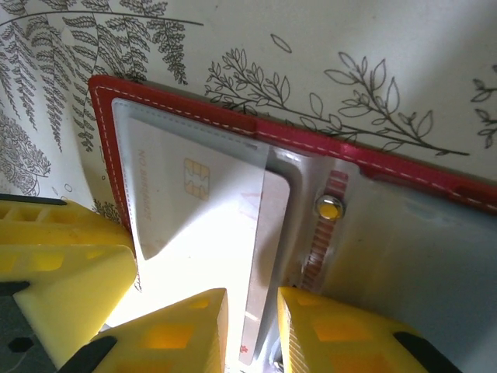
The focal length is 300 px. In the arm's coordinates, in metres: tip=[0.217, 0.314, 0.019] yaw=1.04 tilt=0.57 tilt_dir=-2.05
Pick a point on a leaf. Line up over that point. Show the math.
Leaf: pixel (316, 102)
Going straight down, the gripper lands at: (259, 295)
Gap right in the image ≈ 0.012 m
Gap up in the image ≈ 0.060 m
Image right, in the arm's axes = (cos(yaw), sin(yaw)) = (cos(1.04), sin(1.04)) = (0.506, 0.862)
Image up, in the arm's axes = (-sin(yaw), cos(yaw)) = (-0.862, 0.506)
Move = gap right × image right + gap up × image up = 0.012 × (0.506, 0.862) + 0.060 × (-0.862, 0.506) = (-0.046, 0.041) m
New position = tip + move = (0.217, 0.314) + (-0.046, 0.041) = (0.171, 0.355) m
Length of the move = √((-0.046)² + 0.041²) = 0.062 m
Already lined up (within 0.02 m)? 0.062 ≥ 0.02, so no
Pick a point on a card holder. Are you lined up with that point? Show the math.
Card holder: pixel (404, 206)
Going straight down, the gripper lands at: (259, 295)
Gap right in the image ≈ 0.034 m
Gap up in the image ≈ 0.043 m
Image right, in the arm's axes = (cos(yaw), sin(yaw)) = (cos(1.04), sin(1.04)) = (0.506, 0.862)
Image up, in the arm's axes = (-sin(yaw), cos(yaw)) = (-0.862, 0.506)
Move = gap right × image right + gap up × image up = 0.034 × (0.506, 0.862) + 0.043 × (-0.862, 0.506) = (-0.020, 0.051) m
New position = tip + move = (0.217, 0.314) + (-0.020, 0.051) = (0.197, 0.365) m
Length of the move = √((-0.020)² + 0.051²) = 0.055 m
Lined up (within 0.02 m)? 0.055 ≥ 0.02, so no
